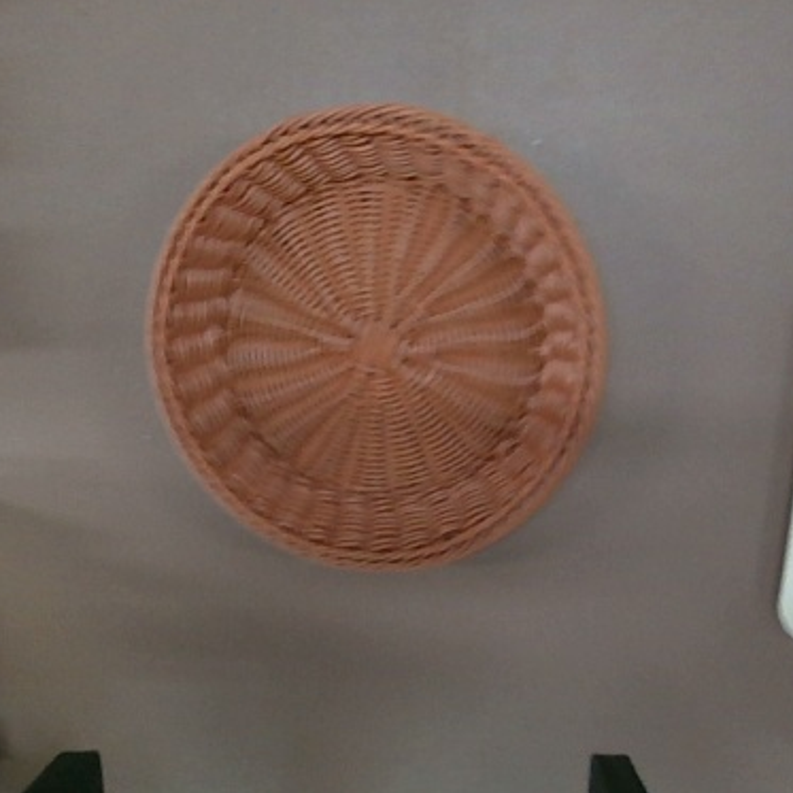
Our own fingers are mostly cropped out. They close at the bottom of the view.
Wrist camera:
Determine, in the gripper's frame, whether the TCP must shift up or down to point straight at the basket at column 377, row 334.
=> up
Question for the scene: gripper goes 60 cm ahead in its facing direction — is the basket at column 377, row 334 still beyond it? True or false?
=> false
